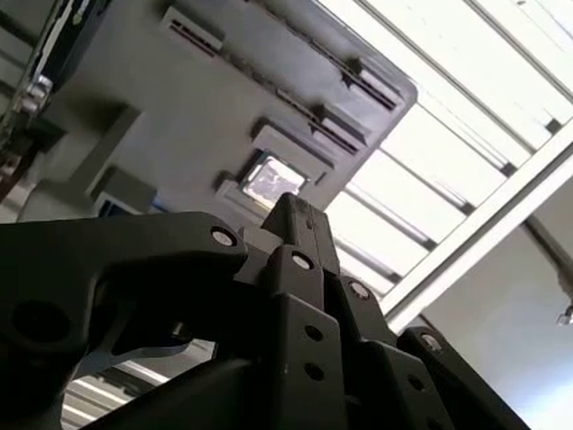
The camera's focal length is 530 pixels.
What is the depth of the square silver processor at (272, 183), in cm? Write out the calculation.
Real size: about 3.2 cm
Edge pixels: (259, 202), (285, 165)
Size in pixels = sqrt((285 - 259)^2 + (202 - 165)^2) = 45 px
Distance from the camera = focal length * real size / size in pixels = 530 * 3.2 / 45 = 37.7 cm
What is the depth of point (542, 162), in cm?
37.4
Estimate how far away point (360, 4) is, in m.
0.317
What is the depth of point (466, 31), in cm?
32.5
